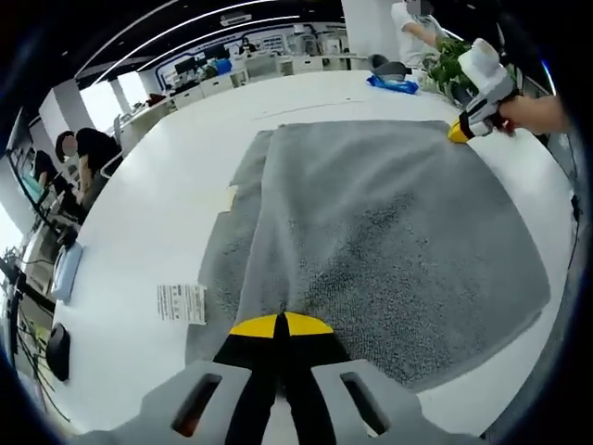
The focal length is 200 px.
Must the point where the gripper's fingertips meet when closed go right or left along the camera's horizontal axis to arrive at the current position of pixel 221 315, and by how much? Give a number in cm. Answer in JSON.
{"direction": "left", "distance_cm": 4.5}

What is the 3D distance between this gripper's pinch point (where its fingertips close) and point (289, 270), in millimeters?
21

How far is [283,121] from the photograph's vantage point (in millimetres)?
327

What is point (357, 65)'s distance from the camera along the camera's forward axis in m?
2.44

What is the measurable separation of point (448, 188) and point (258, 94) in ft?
2.02

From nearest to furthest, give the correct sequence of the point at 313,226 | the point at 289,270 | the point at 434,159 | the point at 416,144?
the point at 289,270, the point at 313,226, the point at 434,159, the point at 416,144

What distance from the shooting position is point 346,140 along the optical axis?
0.23 metres

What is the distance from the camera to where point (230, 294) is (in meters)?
0.13

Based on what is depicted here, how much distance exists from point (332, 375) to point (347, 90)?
61.6 cm

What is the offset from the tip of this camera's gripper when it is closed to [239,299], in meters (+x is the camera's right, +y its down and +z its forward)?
(-0.032, 0.000, -0.001)

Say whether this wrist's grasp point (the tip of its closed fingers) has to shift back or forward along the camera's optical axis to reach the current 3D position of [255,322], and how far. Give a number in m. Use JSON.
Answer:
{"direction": "back", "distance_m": 0.033}

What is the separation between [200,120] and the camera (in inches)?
18.10

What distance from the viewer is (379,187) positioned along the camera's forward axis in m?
0.16

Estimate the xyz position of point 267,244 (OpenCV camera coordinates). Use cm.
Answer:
(-1.7, 1.4, 14.4)

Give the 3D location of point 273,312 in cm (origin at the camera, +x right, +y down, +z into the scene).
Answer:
(-1.0, 5.4, 11.2)

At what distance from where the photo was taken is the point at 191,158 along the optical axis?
0.30 metres

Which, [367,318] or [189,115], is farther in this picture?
[189,115]

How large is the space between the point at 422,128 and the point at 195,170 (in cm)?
37.3

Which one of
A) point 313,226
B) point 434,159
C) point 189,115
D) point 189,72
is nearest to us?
point 313,226

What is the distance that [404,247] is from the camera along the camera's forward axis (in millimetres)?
126

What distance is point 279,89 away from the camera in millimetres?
544

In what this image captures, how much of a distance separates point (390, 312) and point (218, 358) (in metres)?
0.10

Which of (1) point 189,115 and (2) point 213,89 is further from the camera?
(2) point 213,89

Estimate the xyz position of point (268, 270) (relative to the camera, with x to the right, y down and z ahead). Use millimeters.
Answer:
(-15, 30, 131)

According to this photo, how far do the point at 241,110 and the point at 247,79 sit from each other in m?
2.23

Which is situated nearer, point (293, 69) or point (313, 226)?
point (313, 226)

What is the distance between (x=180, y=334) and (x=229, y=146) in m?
0.28
